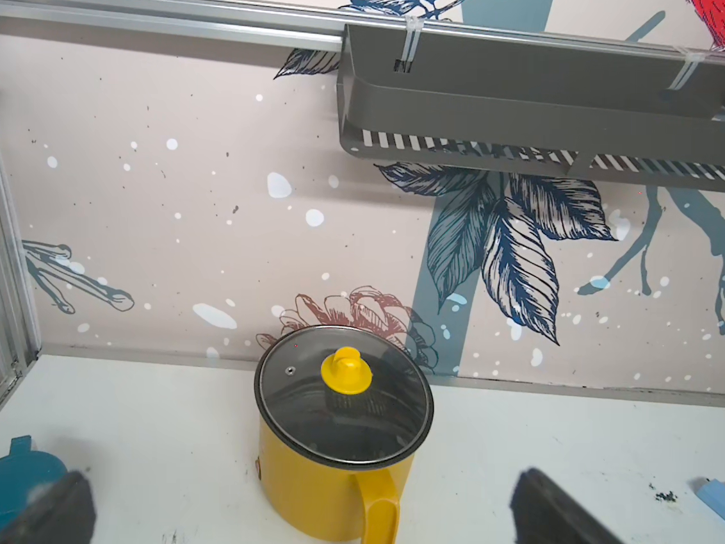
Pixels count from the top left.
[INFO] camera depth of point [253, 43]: 44.2 centimeters
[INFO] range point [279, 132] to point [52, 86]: 25.7 centimeters
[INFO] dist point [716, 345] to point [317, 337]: 61.8 centimeters
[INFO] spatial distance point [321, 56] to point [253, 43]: 7.5 centimeters
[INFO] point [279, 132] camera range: 49.1 centimeters
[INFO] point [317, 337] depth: 47.1 centimeters
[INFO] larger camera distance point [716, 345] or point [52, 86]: point [716, 345]
